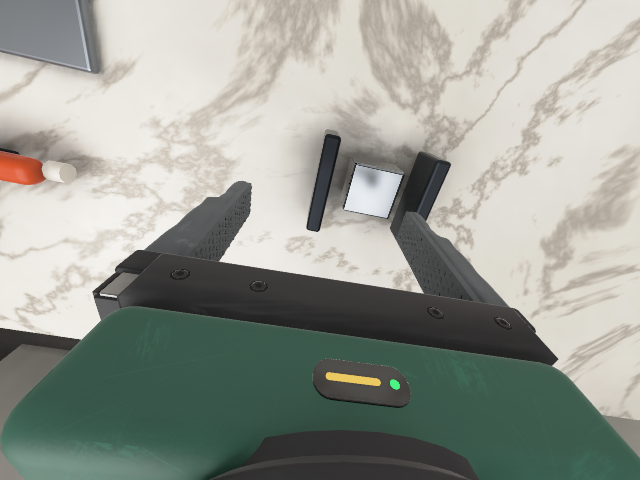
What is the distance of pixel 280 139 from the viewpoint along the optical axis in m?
0.264

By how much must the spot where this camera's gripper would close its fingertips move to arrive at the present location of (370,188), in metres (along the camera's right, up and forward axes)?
(0.044, 0.030, 0.063)

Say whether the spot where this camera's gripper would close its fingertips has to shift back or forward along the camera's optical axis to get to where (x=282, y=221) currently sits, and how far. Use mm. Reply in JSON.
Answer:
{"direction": "forward", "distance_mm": 124}

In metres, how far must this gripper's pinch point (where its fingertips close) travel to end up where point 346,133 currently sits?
0.120

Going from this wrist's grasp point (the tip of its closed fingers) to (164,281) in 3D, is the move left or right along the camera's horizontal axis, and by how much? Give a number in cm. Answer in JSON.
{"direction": "left", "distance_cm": 4.5}

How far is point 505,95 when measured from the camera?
0.244m

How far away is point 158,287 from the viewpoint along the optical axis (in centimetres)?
6.2

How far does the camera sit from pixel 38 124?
0.260 metres

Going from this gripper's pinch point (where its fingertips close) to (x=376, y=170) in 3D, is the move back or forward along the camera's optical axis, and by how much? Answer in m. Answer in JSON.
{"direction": "forward", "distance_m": 0.054}

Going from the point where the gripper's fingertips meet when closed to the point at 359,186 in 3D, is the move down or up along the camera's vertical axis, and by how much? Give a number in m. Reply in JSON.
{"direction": "up", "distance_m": 0.032}

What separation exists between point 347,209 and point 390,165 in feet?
0.210

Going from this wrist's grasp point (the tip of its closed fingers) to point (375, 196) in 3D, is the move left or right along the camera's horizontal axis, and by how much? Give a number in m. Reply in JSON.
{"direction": "right", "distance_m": 0.049}

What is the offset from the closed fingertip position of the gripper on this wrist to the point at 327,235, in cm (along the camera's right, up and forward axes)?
(0.4, -1.4, 13.2)

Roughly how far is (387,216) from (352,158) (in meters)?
0.069

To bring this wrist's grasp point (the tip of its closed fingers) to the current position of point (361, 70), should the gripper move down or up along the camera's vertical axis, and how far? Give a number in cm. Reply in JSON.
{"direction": "up", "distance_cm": 13.7}

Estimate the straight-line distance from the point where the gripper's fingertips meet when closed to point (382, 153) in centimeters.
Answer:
12.7

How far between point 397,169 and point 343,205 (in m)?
0.063

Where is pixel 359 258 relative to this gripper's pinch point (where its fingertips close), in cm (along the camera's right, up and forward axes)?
(4.6, -4.4, 14.7)

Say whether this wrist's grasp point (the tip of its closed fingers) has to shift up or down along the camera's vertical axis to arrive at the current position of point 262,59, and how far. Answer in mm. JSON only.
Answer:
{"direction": "up", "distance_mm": 145}

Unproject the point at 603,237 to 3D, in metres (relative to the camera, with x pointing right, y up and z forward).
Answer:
(0.351, 0.003, 0.314)
